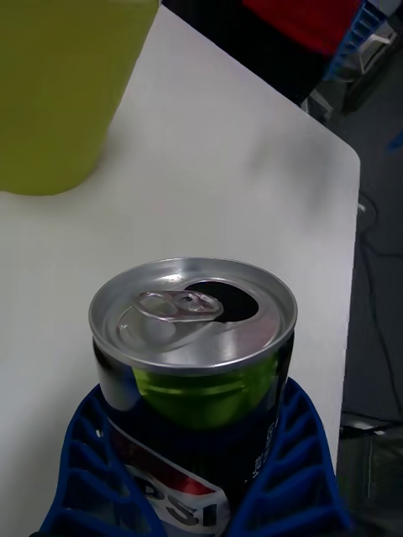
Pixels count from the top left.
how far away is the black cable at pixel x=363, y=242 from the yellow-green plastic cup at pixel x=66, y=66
90.9 inches.

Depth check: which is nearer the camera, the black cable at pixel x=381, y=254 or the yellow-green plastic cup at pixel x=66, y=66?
The yellow-green plastic cup.

